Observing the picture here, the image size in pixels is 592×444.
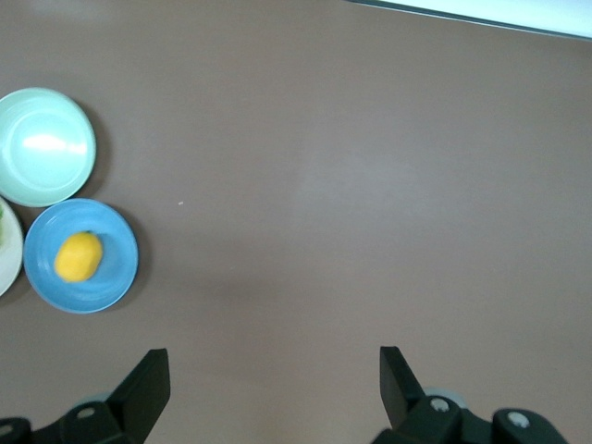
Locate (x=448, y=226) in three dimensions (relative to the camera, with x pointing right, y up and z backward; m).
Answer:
(0.257, -0.005, -0.612)

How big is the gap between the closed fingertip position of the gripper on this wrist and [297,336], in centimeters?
48.7

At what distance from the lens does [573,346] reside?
0.62 meters

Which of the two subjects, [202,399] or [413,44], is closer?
[413,44]

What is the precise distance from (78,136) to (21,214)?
7.11 inches

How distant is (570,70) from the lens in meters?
0.59

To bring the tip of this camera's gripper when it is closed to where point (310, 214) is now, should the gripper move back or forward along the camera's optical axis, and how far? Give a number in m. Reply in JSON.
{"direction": "forward", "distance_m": 0.455}

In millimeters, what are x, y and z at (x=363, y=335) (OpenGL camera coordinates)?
(113, -196, -627)

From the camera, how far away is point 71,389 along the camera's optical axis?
65.0cm

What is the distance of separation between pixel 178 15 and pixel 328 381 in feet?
2.26

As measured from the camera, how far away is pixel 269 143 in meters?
0.61

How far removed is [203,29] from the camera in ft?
1.99

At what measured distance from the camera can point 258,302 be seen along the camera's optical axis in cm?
63.0

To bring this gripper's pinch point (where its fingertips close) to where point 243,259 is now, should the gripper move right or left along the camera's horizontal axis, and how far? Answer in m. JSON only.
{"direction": "left", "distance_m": 0.085}

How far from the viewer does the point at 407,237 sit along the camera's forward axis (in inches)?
24.21

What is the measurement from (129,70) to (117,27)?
0.251 feet

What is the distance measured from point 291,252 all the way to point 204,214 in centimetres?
16.5

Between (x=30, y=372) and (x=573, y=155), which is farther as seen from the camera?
(x=30, y=372)

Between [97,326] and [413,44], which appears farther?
[97,326]

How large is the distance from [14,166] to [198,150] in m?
0.33

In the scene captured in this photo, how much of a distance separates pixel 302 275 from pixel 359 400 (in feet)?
0.81

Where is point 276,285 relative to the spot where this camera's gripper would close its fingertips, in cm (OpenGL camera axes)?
(-2.8, -4.9, -46.3)

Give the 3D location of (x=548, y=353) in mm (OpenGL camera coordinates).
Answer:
(437, -227, -618)

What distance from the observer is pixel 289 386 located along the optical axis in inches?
25.03

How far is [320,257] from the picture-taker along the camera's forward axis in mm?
622
